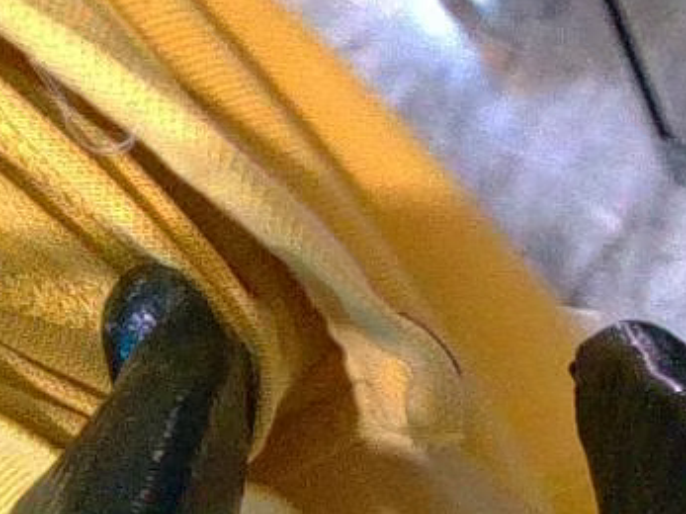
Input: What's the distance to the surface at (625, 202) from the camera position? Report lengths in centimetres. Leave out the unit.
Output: 104.6
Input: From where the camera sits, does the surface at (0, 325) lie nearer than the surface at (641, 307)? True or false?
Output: true
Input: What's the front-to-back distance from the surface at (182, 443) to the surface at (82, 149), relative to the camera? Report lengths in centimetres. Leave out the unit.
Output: 3.0
